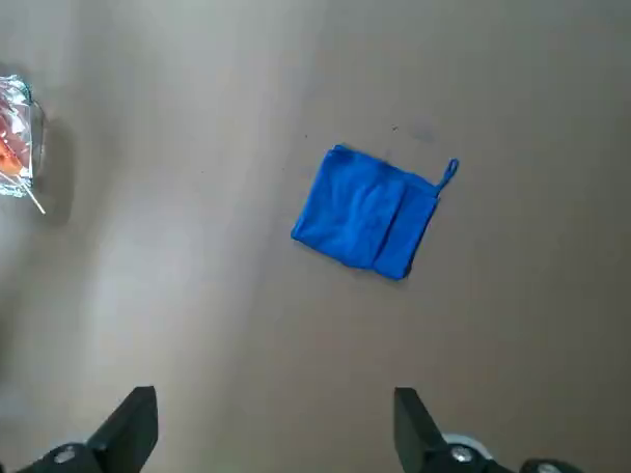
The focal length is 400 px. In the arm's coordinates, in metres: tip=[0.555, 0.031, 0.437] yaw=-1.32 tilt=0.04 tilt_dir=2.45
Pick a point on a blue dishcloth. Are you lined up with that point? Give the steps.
Blue dishcloth: pixel (368, 210)
Where the gripper would land: (305, 246)
Error right in the picture ≈ 0.089 m
Error up in the picture ≈ 0.053 m
Picture right, in the arm's axes = (cos(yaw), sin(yaw)) = (cos(-1.32), sin(-1.32)) = (0.248, -0.969)
Picture up, in the arm's axes = (-sin(yaw), cos(yaw)) = (0.969, 0.248)
Move = error right * picture right + error up * picture up = 0.089 * (0.248, -0.969) + 0.053 * (0.969, 0.248) = (0.073, -0.073) m
Goal = tip + move = (0.555, 0.031) + (0.073, -0.073) = (0.628, -0.042) m
Length of the move = sqrt(0.073^2 + (-0.073)^2) = 0.103 m
Lined up (within 0.02 m)? 0.103 >= 0.02, so no
